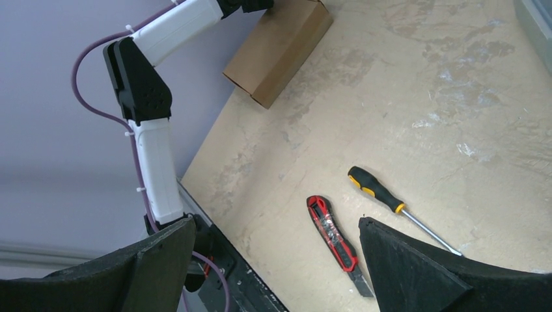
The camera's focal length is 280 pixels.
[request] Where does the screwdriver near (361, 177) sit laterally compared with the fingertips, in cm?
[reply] 12.8 centimetres to the right.
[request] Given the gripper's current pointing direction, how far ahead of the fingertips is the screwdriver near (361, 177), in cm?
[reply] About 20.2 centimetres.
